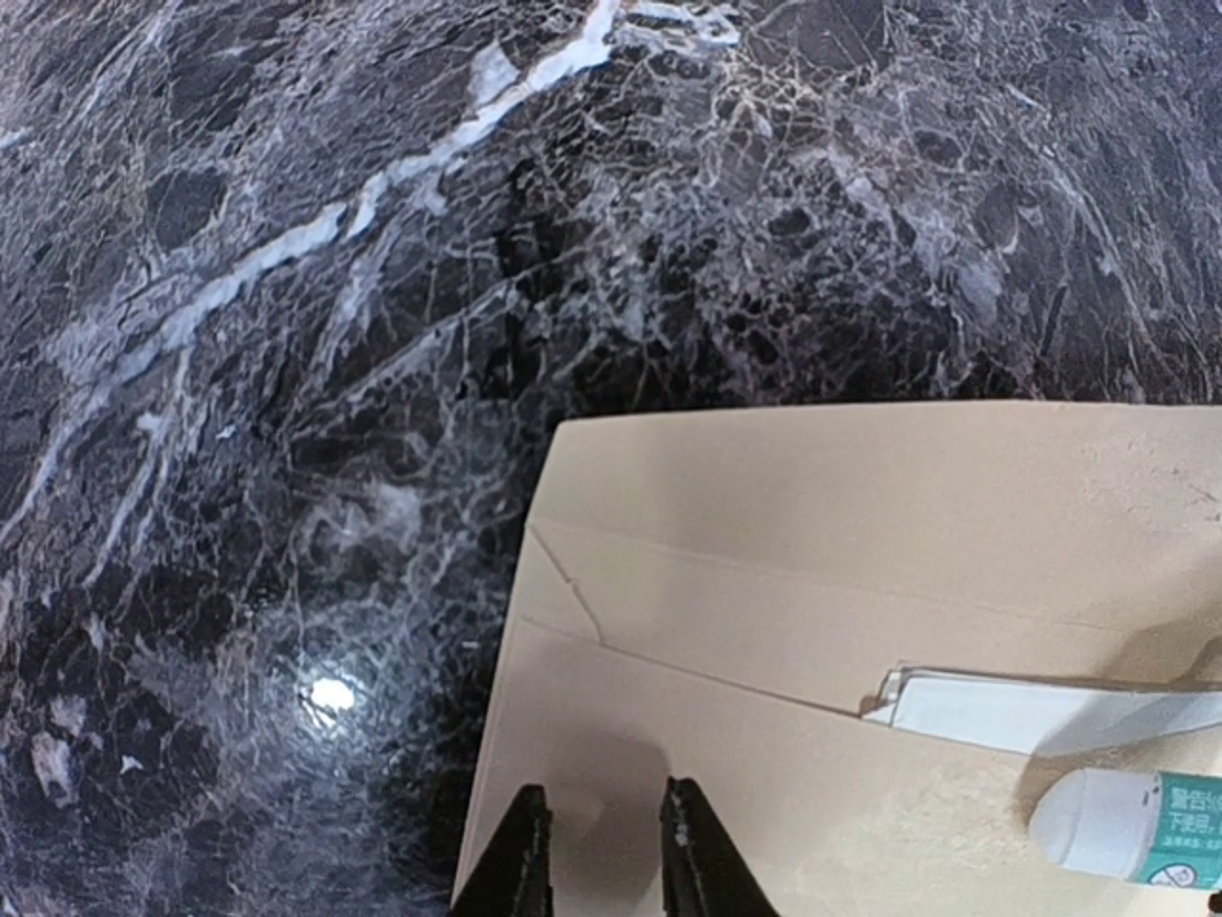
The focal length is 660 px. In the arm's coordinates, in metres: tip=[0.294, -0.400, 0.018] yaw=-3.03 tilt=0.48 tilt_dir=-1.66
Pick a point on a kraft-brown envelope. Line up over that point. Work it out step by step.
Kraft-brown envelope: at (732, 572)
Going straight down, the gripper lands at: (608, 798)
Gap right in the image ≈ 0.020 m
Gap up in the image ≈ 0.037 m
Image right, in the arm's axes = (cos(yaw), sin(yaw)) = (cos(-3.03), sin(-3.03)) = (-0.994, -0.111)
Image up, in the arm's axes = (-sin(yaw), cos(yaw)) = (0.111, -0.994)
Move = gap right × image right + gap up × image up = 0.020 × (-0.994, -0.111) + 0.037 × (0.111, -0.994) = (-0.016, -0.039) m
Target = tip + move = (0.294, -0.400) + (-0.016, -0.039) = (0.278, -0.439) m
Length of the move = √((-0.016)² + (-0.039)²) = 0.042 m
Lined up before moving (within 0.02 m)? 0.042 ≥ 0.02, so no
